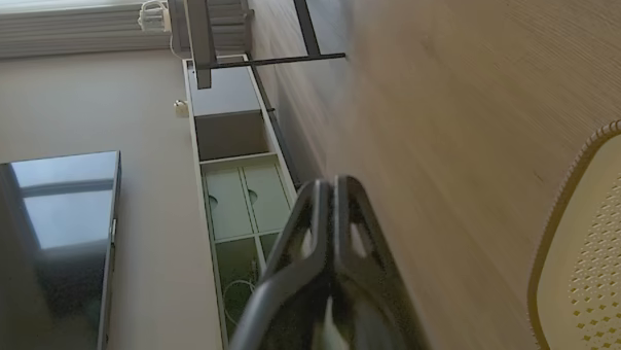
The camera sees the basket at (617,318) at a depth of 21 in.
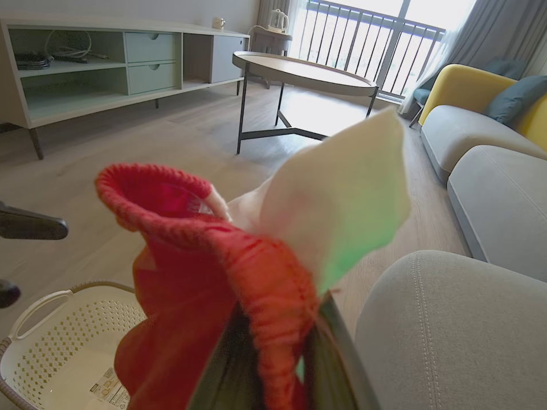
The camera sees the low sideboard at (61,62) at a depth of 48 in.
